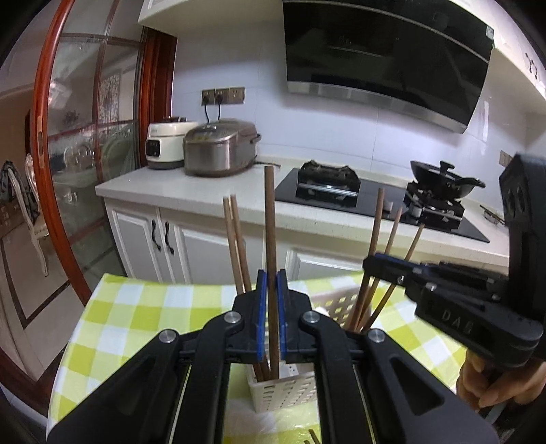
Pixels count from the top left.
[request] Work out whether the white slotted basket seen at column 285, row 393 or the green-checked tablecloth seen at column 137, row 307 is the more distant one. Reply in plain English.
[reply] Between the white slotted basket seen at column 285, row 393 and the green-checked tablecloth seen at column 137, row 307, the greater distance from the camera belongs to the green-checked tablecloth.
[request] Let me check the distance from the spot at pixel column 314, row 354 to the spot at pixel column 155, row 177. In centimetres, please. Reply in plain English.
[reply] The spot at pixel column 314, row 354 and the spot at pixel column 155, row 177 are 89.5 cm apart.
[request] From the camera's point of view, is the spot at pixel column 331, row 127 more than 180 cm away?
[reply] No.
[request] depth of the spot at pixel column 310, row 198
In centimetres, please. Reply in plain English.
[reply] The spot at pixel column 310, row 198 lies at roughly 59.7 cm from the camera.
